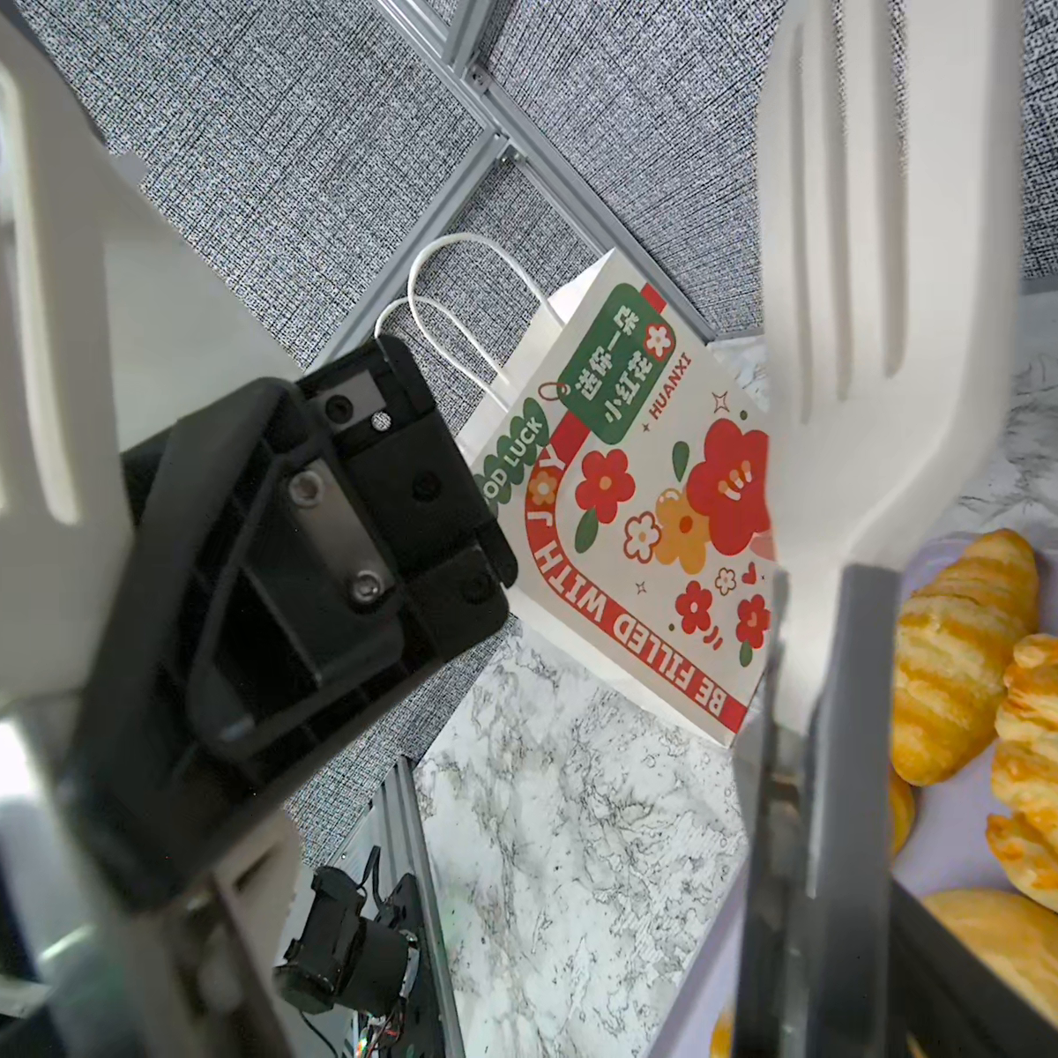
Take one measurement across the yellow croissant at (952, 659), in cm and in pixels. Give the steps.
True span ~ 14.0 cm
Edges: (905, 779), (1004, 530)
Span in pixels = sqrt((1004 - 905)**2 + (779 - 530)**2) = 268 px
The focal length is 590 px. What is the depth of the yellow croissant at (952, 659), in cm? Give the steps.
Depth = focal length * true span / span in pixels = 590 * 14.0 / 268 = 30.8 cm
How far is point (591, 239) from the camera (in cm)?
84.4
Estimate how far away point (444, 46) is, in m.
0.715
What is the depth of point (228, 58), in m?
0.683
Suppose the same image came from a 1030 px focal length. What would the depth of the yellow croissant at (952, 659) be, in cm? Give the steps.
Depth = focal length * true span / span in pixels = 1030 * 14.0 / 268 = 53.8 cm
